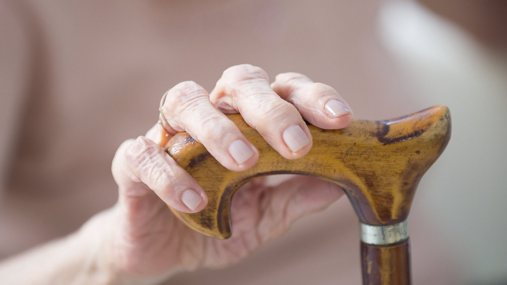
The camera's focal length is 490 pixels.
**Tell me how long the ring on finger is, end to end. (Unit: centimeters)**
About 2.0 cm, I think.

